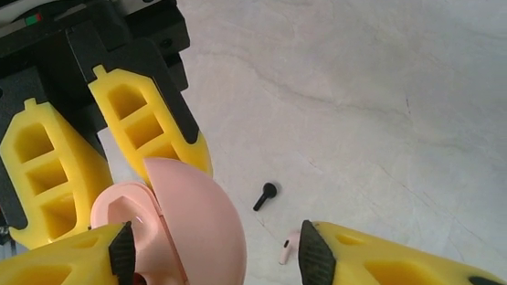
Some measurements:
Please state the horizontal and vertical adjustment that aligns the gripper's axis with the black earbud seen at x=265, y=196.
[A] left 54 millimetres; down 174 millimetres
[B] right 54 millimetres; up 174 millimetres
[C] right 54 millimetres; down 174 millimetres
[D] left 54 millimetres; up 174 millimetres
C

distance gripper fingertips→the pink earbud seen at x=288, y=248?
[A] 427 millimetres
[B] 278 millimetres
B

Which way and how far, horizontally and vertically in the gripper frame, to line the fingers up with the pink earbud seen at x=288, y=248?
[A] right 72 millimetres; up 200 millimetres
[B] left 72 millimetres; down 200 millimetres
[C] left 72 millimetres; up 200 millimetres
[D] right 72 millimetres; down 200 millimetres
D

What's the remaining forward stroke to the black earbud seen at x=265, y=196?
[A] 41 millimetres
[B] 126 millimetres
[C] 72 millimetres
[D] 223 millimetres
D

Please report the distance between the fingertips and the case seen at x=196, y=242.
7 millimetres.

